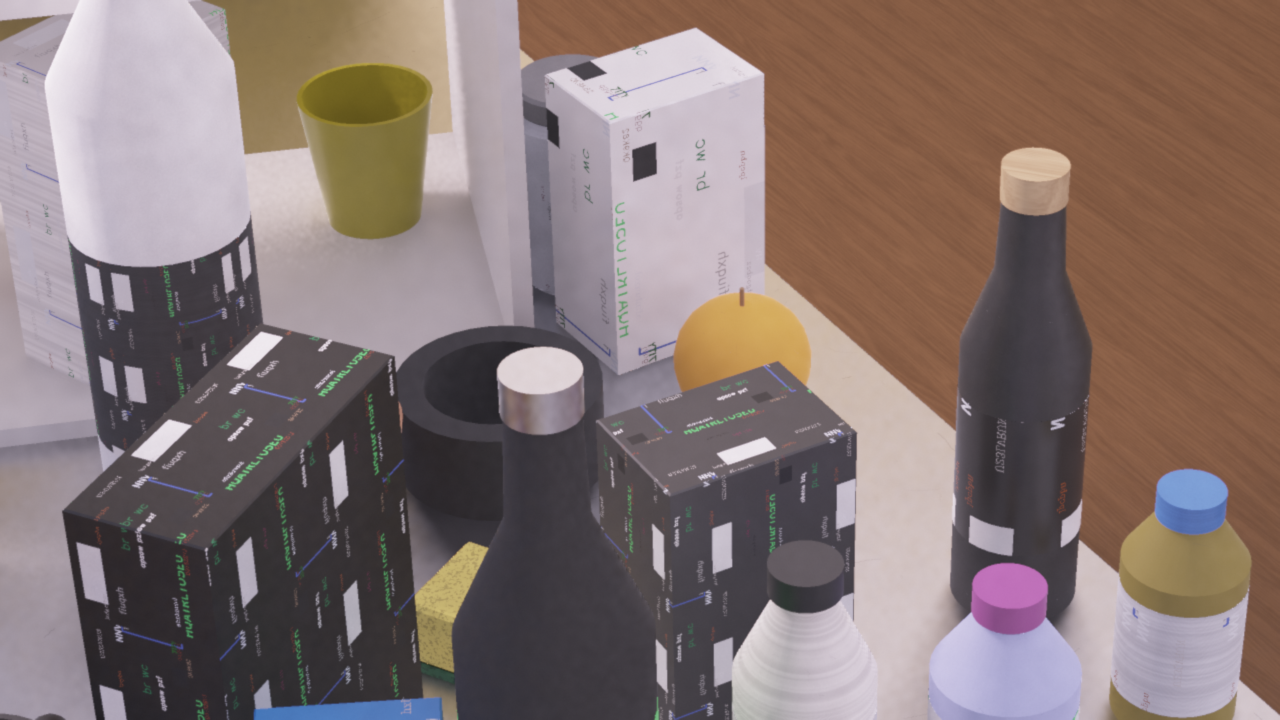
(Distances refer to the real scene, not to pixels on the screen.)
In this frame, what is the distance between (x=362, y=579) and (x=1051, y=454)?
32.9cm

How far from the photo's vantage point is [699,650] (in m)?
1.262

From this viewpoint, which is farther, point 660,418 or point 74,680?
point 74,680

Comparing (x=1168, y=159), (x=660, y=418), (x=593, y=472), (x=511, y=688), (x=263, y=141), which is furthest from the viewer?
(x=1168, y=159)

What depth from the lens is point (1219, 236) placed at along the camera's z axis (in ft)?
9.387

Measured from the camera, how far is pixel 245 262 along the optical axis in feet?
4.631

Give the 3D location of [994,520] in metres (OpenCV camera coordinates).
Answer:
(0.164, 0.074, 1.356)

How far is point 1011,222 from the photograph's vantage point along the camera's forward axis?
1289 millimetres

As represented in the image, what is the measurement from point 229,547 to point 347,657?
0.419 feet

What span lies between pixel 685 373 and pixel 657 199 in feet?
0.311

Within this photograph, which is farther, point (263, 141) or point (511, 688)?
point (263, 141)

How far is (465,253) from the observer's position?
5.451 feet

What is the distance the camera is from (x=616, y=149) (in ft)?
4.914

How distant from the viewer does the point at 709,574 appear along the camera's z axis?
1243 millimetres

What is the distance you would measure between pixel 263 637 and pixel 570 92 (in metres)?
0.462

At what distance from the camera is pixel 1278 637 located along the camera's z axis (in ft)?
7.677

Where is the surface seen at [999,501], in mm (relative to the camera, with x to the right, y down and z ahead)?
(165, 65, 1349)
